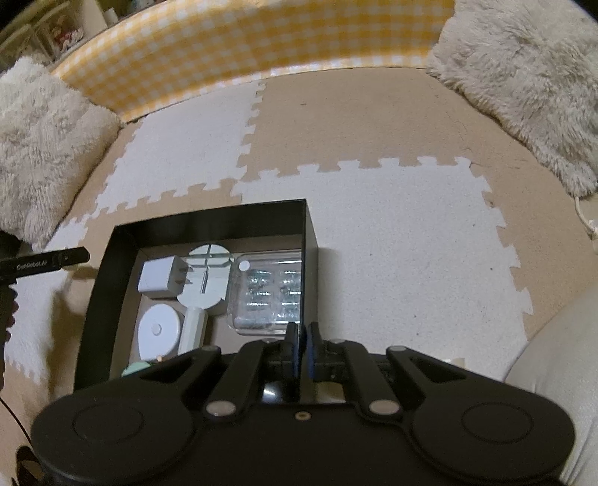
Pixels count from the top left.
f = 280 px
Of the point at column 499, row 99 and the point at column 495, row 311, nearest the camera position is the point at column 495, row 311.
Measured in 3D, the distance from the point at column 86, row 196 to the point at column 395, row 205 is 0.536 m.
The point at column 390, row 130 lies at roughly 0.330 m from the camera.
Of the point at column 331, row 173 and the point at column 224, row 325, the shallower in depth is the point at column 224, row 325.
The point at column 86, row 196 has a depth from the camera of 0.404 m.
